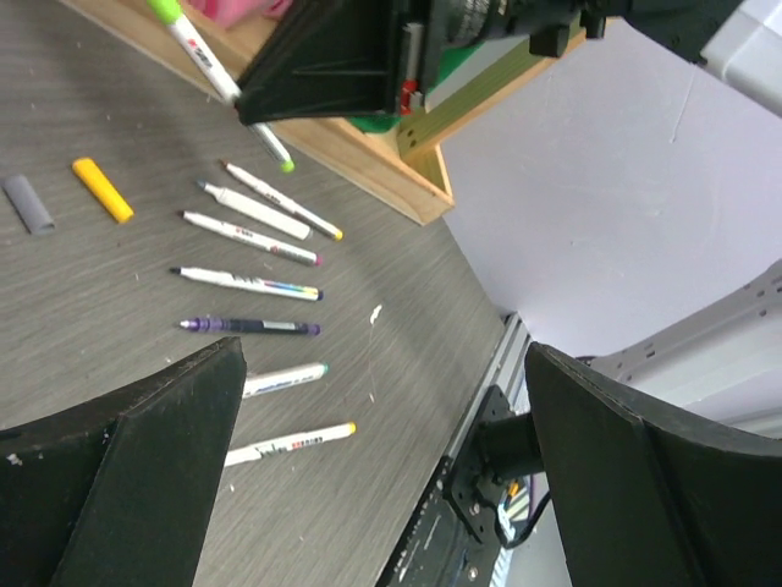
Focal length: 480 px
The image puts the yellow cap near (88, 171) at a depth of 11 in.
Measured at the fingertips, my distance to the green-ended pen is 7 in.
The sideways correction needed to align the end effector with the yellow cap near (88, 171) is 7 in left.
